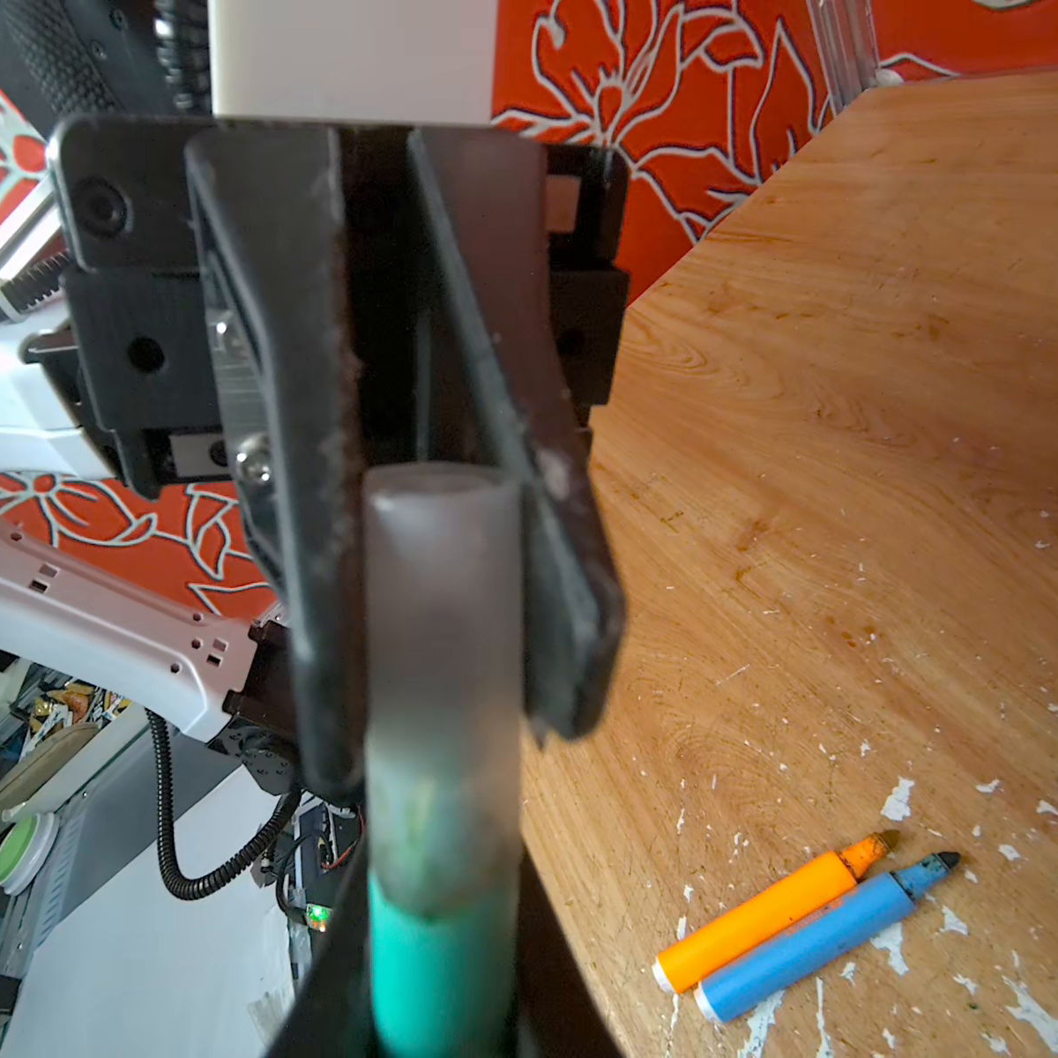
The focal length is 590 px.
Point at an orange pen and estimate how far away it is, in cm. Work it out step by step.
Location: (767, 905)
Opposite edges: (661, 980), (888, 841)
Size in pixels = √((888 - 661)² + (980 - 841)²) = 266 px
Actual size ≈ 11.7 cm
Distance from the camera = focal length · actual size / size in pixels = 590 · 11.7 / 266 = 26.0 cm
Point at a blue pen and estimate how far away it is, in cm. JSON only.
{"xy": [815, 936], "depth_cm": 25.3}
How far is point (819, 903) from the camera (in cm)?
26.1
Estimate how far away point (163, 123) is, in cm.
8.4
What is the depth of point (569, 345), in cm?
12.1
